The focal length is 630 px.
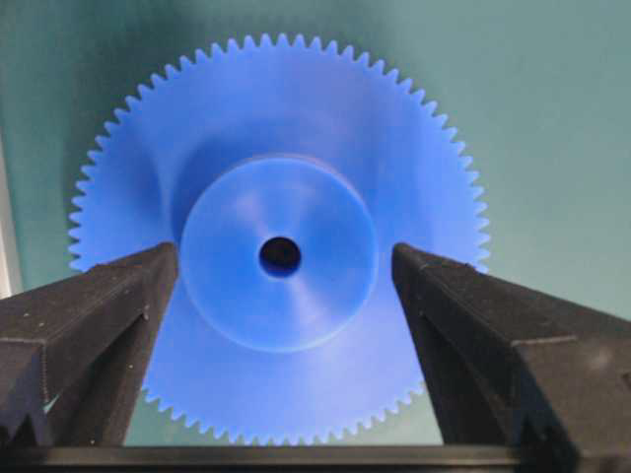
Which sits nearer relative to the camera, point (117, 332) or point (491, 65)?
point (117, 332)

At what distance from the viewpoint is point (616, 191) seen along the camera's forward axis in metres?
0.191

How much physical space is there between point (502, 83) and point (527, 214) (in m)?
0.040

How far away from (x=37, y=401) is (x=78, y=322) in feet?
0.054

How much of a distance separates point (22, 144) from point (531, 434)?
15.7 centimetres

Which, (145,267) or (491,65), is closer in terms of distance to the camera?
(145,267)

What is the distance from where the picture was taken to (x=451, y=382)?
5.24 inches

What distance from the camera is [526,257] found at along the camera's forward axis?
0.193 meters

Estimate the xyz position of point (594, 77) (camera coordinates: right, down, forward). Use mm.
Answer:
(87, -47, 187)

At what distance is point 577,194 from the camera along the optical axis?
0.191m

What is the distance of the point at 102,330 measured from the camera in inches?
4.39

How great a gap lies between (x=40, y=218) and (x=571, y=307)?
147mm

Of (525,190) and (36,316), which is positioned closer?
(36,316)

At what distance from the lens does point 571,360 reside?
92mm

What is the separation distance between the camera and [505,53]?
0.185 m

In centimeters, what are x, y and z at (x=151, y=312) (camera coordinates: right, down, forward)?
(-3.5, 1.8, 14.3)

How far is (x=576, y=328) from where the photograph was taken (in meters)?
0.101

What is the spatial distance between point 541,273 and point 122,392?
5.11 inches

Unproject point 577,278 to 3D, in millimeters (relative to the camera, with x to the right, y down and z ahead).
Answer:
(85, 14, 194)

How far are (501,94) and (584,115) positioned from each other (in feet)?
0.086

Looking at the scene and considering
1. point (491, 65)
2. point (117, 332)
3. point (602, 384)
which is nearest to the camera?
point (602, 384)

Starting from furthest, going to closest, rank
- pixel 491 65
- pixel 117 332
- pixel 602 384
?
pixel 491 65, pixel 117 332, pixel 602 384

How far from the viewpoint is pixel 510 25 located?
0.184m
